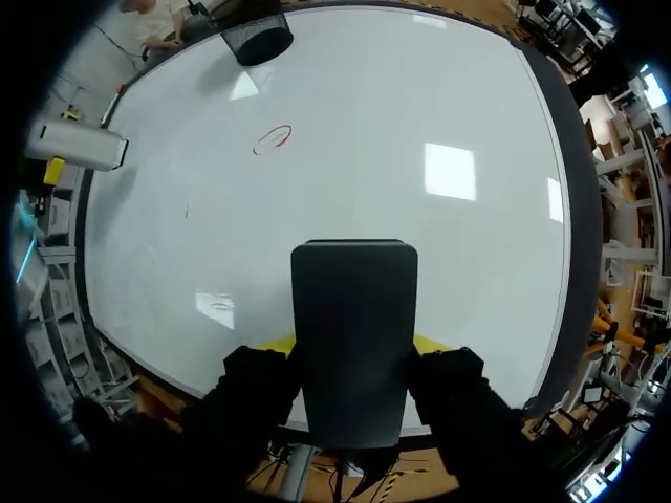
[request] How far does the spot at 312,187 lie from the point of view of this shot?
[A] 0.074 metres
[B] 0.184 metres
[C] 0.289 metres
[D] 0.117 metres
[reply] [B] 0.184 metres
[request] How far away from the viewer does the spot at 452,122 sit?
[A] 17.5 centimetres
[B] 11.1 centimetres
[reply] [A] 17.5 centimetres
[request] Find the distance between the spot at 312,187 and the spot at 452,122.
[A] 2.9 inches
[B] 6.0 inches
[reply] [B] 6.0 inches
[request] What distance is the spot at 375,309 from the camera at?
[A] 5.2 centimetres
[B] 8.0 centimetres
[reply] [B] 8.0 centimetres
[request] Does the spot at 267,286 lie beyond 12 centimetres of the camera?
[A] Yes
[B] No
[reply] [A] Yes
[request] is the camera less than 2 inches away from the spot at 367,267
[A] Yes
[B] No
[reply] [B] No
